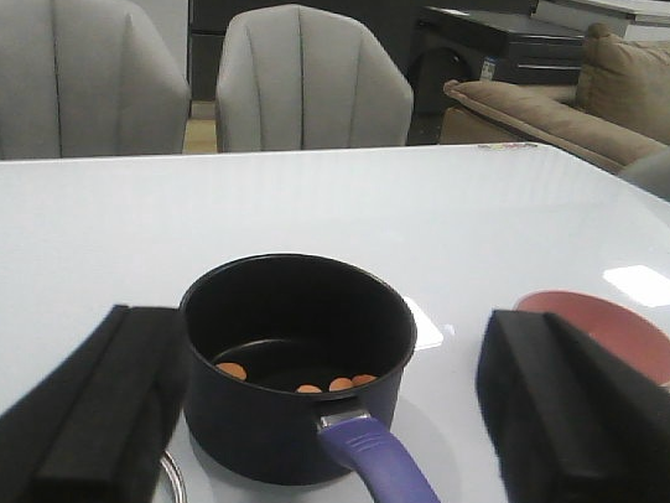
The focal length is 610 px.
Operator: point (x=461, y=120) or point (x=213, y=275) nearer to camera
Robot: Point (x=213, y=275).
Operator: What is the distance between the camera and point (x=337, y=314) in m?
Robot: ~0.51 meters.
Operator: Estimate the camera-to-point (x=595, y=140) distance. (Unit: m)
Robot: ~1.57 meters.
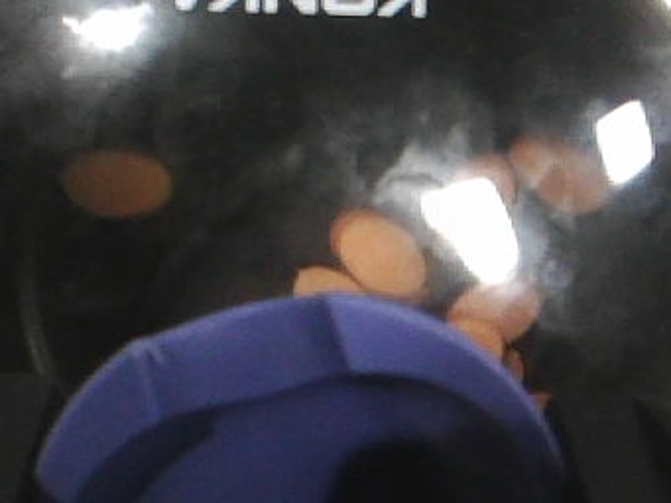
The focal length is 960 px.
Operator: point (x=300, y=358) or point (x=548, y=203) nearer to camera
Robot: Point (x=300, y=358).
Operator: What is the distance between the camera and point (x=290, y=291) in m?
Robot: ~0.16 meters.
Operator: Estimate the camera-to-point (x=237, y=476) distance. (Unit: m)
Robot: ~0.09 meters.
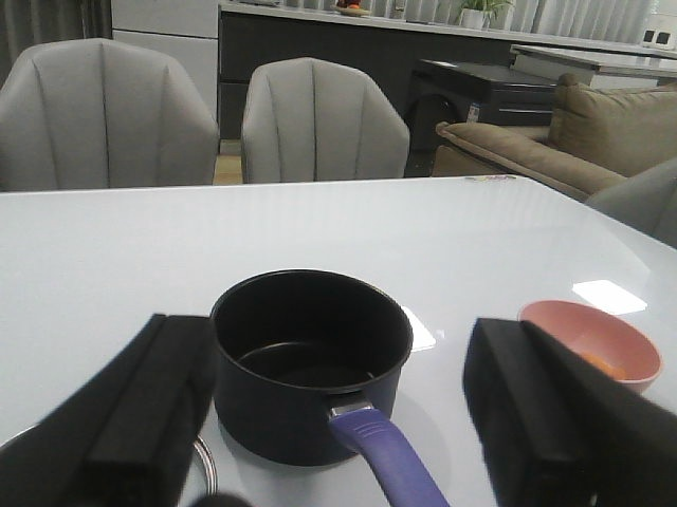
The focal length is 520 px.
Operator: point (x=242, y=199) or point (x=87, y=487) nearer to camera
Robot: Point (x=87, y=487).
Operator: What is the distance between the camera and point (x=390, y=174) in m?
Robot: ~1.45 meters.
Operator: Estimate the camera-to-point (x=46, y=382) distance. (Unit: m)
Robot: ~0.45 meters.
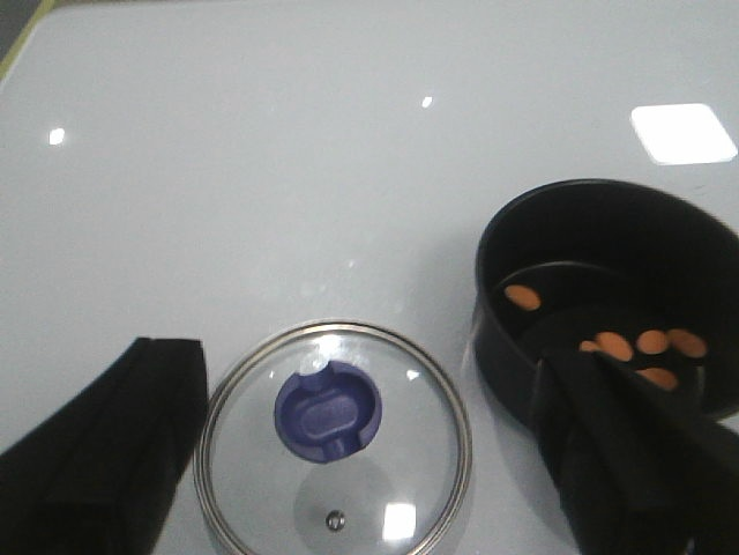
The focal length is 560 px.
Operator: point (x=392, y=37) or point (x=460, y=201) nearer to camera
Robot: Point (x=460, y=201).
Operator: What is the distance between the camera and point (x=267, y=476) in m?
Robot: ~0.35 meters.
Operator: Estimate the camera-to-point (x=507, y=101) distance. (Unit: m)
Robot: ~0.58 meters.
